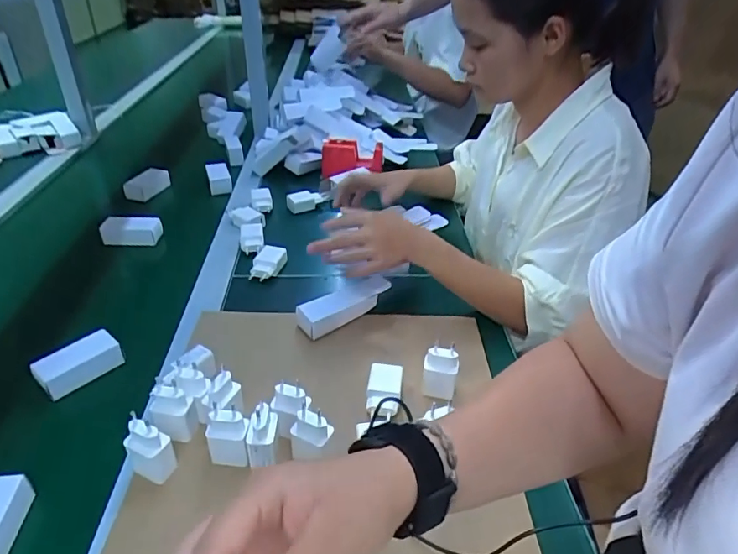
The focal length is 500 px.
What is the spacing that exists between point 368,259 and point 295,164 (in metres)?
0.539

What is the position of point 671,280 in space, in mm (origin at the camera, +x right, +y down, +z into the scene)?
(138, 2, 230)

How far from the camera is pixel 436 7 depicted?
1.504 meters

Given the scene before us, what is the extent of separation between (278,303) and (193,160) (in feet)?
1.778

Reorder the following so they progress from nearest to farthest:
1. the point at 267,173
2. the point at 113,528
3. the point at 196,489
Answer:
1. the point at 113,528
2. the point at 196,489
3. the point at 267,173

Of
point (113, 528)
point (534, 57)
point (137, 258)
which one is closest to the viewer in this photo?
point (113, 528)

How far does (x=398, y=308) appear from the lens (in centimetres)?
72.5

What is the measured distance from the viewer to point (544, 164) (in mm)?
706

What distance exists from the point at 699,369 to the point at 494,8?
57.9 cm

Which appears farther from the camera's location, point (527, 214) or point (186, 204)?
point (186, 204)

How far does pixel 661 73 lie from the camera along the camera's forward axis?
4.779 feet

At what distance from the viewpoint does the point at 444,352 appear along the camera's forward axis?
57.7 cm

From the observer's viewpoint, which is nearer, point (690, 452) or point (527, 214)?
point (690, 452)

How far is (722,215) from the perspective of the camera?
0.665 ft

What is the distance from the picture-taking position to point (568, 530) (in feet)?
1.328

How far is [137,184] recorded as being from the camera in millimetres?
1067

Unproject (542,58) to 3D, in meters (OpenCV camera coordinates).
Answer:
(0.234, -0.295, 0.680)

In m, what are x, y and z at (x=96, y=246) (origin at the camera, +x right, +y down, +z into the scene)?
(-0.475, -0.053, 0.879)

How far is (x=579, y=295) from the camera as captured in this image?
652mm

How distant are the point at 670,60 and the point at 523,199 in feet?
3.616

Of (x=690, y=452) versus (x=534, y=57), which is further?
(x=534, y=57)

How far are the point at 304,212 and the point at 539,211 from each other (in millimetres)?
461

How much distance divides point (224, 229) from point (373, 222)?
0.374 metres
